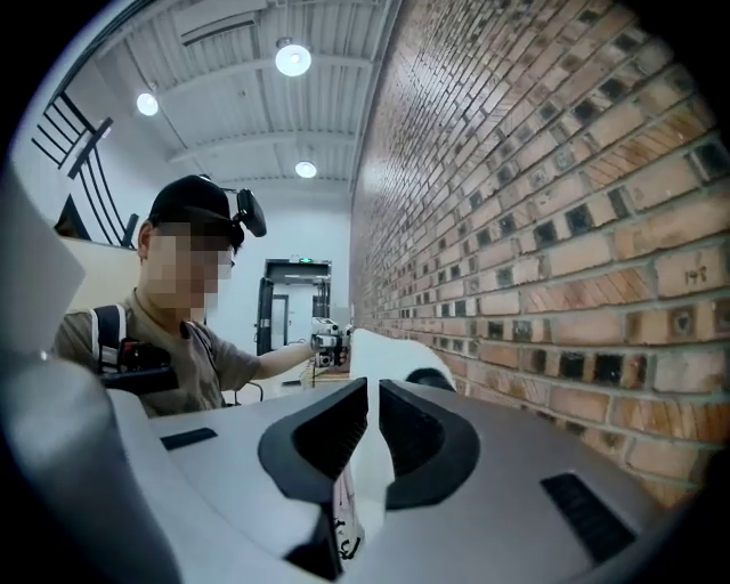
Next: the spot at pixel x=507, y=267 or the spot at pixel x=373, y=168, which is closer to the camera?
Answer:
spot at pixel x=507, y=267
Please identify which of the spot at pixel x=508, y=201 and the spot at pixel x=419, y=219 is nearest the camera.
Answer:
spot at pixel x=508, y=201
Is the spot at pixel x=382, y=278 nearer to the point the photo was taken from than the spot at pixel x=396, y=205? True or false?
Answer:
false
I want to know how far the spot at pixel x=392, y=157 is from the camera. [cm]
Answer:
115.6
